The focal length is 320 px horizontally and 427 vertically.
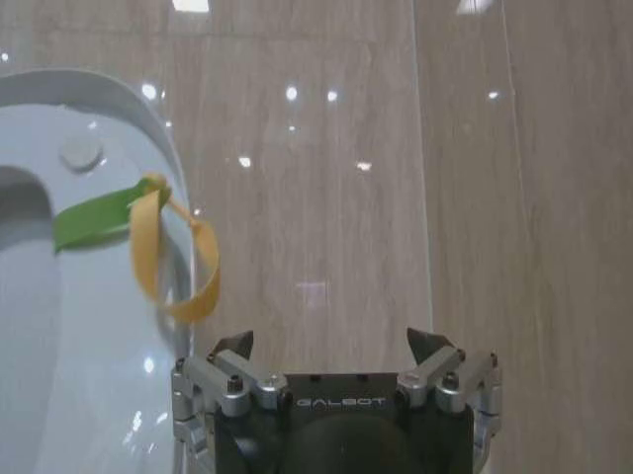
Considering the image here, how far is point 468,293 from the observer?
18.46 inches

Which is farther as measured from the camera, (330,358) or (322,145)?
(322,145)

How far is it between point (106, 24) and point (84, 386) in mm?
608

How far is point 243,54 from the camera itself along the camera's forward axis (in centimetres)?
60.7

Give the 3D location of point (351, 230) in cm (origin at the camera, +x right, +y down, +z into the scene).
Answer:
(5.5, -1.5, 55.7)

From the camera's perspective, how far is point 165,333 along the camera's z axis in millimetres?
202

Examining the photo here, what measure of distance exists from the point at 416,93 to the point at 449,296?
0.971 feet

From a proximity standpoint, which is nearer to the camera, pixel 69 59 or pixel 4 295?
pixel 4 295

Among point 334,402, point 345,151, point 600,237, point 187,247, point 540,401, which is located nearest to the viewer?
point 334,402

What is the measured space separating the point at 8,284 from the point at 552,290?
498 mm

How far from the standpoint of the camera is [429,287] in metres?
0.542

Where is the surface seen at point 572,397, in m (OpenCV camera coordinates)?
(0.226, 0.105, 0.285)

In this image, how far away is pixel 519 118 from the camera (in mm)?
360

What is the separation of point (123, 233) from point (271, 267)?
1.046 ft

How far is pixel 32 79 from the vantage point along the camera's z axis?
13.13 inches

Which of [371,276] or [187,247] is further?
[371,276]

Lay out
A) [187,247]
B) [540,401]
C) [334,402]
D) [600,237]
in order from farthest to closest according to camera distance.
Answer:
[540,401] > [600,237] > [187,247] > [334,402]

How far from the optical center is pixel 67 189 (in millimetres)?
260

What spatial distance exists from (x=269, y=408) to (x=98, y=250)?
180mm

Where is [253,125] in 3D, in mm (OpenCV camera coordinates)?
(-120, -158, 583)

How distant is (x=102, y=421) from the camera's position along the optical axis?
0.182 metres

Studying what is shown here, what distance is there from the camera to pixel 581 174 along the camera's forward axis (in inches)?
11.10

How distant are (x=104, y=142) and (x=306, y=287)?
0.328 meters
